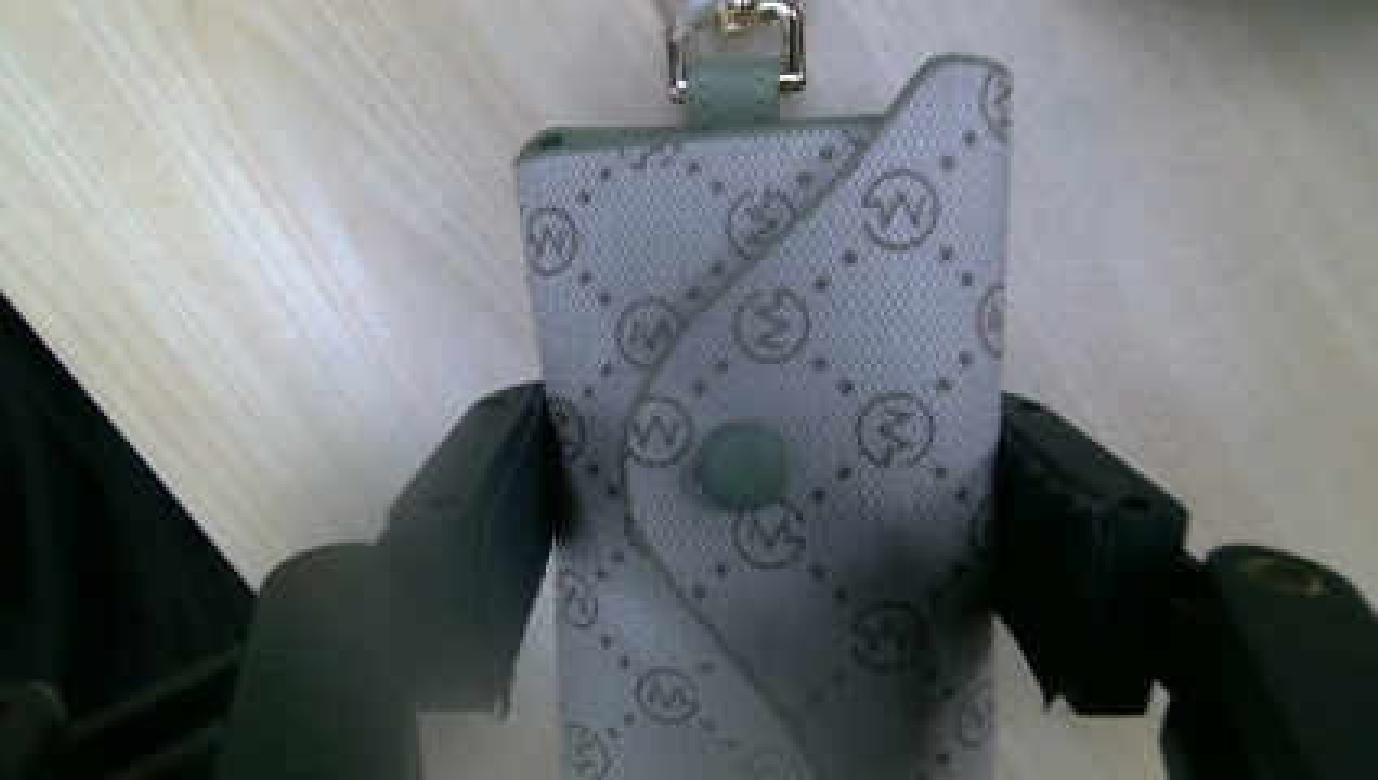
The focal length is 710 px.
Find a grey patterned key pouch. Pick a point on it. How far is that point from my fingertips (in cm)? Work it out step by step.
Where the fingertips would meet: pixel (743, 430), depth ≈ 11.2 cm
Grey patterned key pouch: pixel (768, 258), depth ≈ 8.1 cm
Ahead = object depth − fingertip depth = 8.1 − 11.2 = -3.1 cm
Right of the fingertips ≈ 0.0 cm
Down from the fingertips ≈ -2.2 cm
Distance = √(ahead² + right² + down²) = √((-3.1)² + 0.0² + (-2.2)²) = 3.8 cm
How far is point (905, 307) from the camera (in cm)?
7.2
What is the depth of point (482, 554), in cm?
6.8
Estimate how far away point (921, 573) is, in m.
0.08
